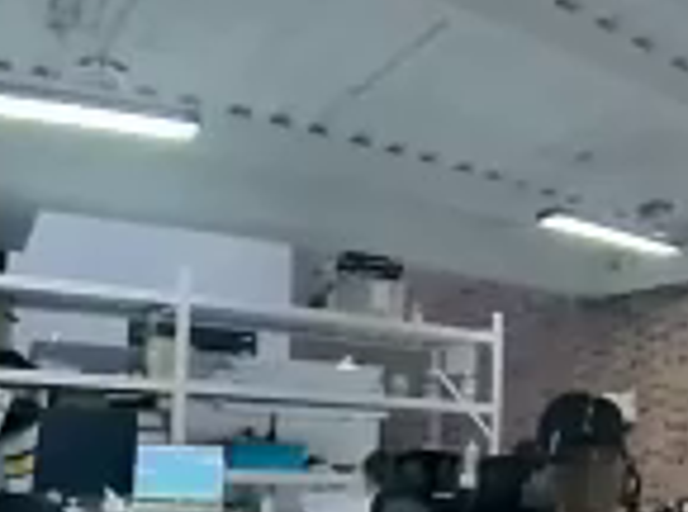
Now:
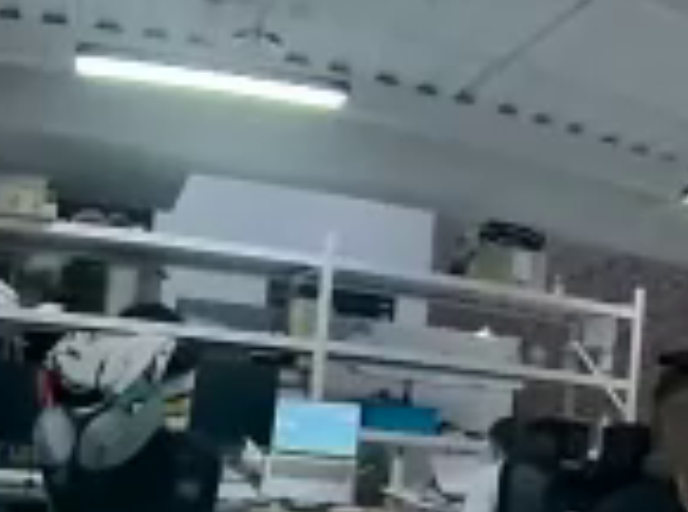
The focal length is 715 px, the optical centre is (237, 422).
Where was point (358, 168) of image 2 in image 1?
[210, 201]
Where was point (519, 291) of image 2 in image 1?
[379, 321]
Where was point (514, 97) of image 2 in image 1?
[367, 126]
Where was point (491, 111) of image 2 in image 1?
[344, 141]
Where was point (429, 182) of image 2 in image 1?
[283, 214]
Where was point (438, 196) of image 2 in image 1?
[294, 229]
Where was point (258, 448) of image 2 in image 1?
[119, 497]
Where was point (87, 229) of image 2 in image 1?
out of view
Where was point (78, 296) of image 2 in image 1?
out of view
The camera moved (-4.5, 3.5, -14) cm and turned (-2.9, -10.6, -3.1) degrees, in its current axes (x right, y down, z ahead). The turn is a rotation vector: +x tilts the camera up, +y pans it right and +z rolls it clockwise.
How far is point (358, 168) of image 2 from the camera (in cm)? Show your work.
Same point in image 1: (210, 201)
Lens distortion: too large to triangulate
Estimated depth ≈ 396.5 cm
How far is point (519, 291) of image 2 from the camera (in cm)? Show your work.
Same point in image 1: (379, 321)
Lens distortion: too large to triangulate
Estimated depth ≈ 368.5 cm
